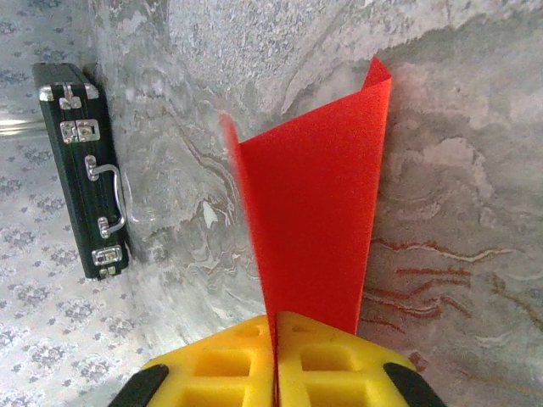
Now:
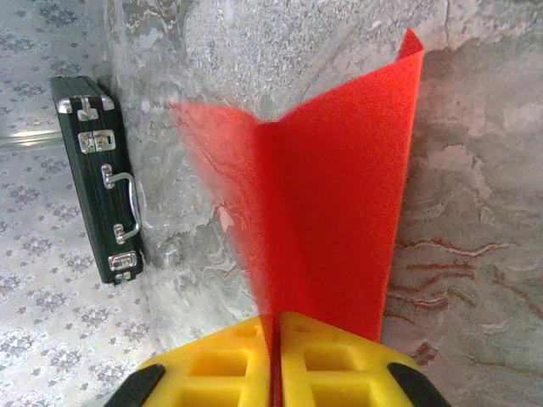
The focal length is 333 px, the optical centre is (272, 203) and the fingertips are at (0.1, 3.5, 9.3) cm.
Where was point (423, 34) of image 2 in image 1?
[421, 12]
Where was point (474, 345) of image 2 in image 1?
[469, 359]
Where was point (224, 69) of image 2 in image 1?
[208, 55]
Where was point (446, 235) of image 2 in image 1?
[441, 238]
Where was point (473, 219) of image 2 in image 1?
[471, 220]
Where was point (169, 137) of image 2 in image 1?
[154, 128]
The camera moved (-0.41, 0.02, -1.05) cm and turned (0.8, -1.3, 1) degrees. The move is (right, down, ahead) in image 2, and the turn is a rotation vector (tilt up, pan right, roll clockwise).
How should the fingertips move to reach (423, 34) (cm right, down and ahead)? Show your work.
In image 1: (421, 12)
Lens distortion: small
Without the rotation = (421, 12) rotated by (-0.8, 1.3, -1) degrees = (426, 14)
Shift in y = 14 − 34 = -20 px
Pixels from centre = 14 − 203 = -189 px
Depth = (focal length × move down − pixels from centre × move ahead) / shift = (333 × 0.02 − (-189) × (-1.05)) / (-20) = (6.66 − 198.45) / (-20) = -191.79 / (-20) = 9.6 cm
Right of the camera = (x − centre x) × depth / focal length = (423 − 272) × 9.6 / 333 = 4.4 cm
Down from the camera = (y − centre y) × depth / focal length = (34 − 203) × 9.6 / 333 = -4.9 cm
From the fingertips = (right, down, depth) − fingertips = (4.4, -4.9, 9.6) − (0.1, 3.5, 9.3) = (4.3, -8.4, 0.3) cm
If I closed now, would that point be between the fingertips? no
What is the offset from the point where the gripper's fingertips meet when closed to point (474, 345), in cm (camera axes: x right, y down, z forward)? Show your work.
In image 1: (469, 359)
Lens distortion: small
Without the rotation = (469, 359) rotated by (-0.8, 1.3, -1) degrees = (484, 363)
Shift in y = 363 − 345 = 18 px
Pixels from centre = 363 − 203 = 160 px
Depth = (focal length × move down − pixels from centre × move ahead) / shift = (333 × 0.02 − 160 × (-1.05)) / 18 = (6.66 − (-168)) / 18 = 174.66 / 18 = 9.7 cm
Right of the camera = (x − centre x) × depth / focal length = (474 − 272) × 9.7 / 333 = 5.9 cm
Down from the camera = (y − centre y) × depth / focal length = (345 − 203) × 9.7 / 333 = 4.1 cm
From the fingertips = (right, down, depth) − fingertips = (5.9, 4.1, 9.7) − (0.1, 3.5, 9.3) = (5.8, 0.6, 0.4) cm
If I closed now, would that point be between the fingertips? no
